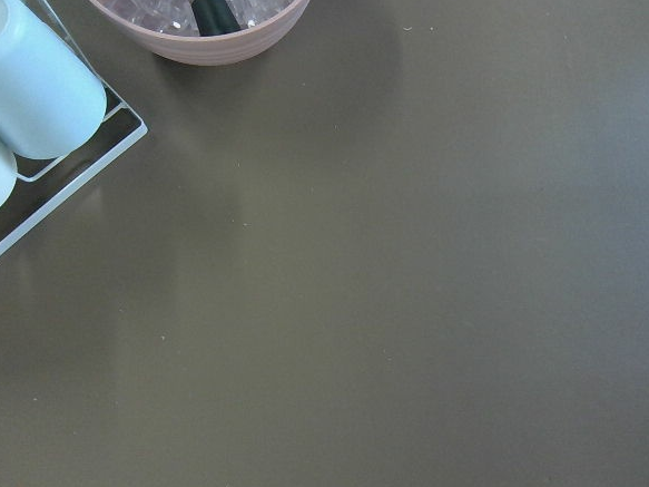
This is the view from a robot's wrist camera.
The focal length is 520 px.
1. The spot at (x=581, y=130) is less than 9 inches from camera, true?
No
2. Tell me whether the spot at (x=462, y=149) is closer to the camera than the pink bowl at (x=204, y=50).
No
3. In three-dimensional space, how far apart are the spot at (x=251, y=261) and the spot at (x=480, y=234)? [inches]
Approximately 7.8 inches
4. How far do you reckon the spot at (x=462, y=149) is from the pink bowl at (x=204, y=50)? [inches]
Approximately 9.2 inches
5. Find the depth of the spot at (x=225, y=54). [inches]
Approximately 15.7 inches
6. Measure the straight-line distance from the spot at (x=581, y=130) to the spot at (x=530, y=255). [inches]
Approximately 5.2 inches
